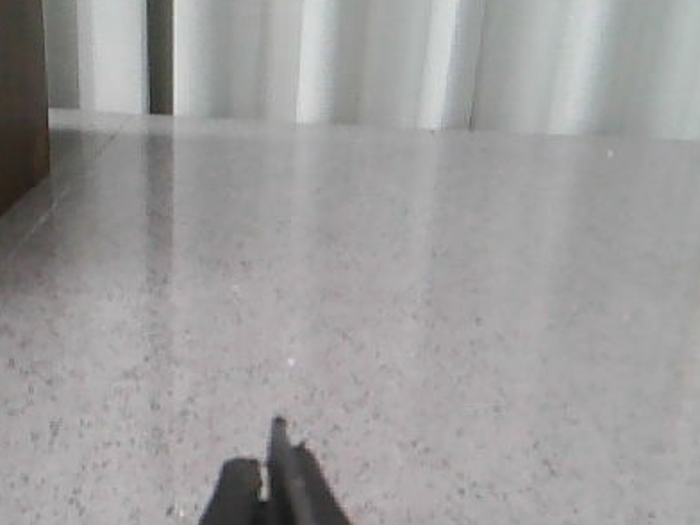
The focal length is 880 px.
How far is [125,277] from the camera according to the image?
43.5 cm

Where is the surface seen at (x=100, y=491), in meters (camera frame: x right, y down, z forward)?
(-0.079, 0.073, 0.273)

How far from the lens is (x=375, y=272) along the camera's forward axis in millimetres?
472

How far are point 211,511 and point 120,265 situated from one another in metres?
0.370

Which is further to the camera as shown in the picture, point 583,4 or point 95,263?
point 583,4

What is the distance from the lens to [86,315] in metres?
0.392

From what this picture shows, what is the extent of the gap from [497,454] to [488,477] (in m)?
0.016

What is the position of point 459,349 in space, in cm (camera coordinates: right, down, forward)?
(4.8, 3.8, 39.3)

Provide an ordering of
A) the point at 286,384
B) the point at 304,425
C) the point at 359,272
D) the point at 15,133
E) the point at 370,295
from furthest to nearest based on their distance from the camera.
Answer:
1. the point at 15,133
2. the point at 359,272
3. the point at 370,295
4. the point at 286,384
5. the point at 304,425

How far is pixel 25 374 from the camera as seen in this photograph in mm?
337

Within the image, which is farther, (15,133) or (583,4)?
(583,4)

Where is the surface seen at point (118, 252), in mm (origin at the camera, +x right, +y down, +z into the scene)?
(-125, -5, 465)

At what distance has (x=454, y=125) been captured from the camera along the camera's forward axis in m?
0.811

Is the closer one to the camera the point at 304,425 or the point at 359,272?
the point at 304,425

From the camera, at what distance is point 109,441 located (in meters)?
0.300

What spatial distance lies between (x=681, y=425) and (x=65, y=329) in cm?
25.3

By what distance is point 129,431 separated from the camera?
0.307 m

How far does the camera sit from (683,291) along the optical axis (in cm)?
48.1

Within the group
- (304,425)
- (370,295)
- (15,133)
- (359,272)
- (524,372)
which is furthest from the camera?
(15,133)

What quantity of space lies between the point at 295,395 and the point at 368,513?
2.90 inches

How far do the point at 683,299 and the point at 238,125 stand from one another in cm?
42.9

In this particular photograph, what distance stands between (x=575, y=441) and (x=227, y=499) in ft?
0.834

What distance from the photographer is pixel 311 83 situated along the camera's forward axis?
0.784 metres
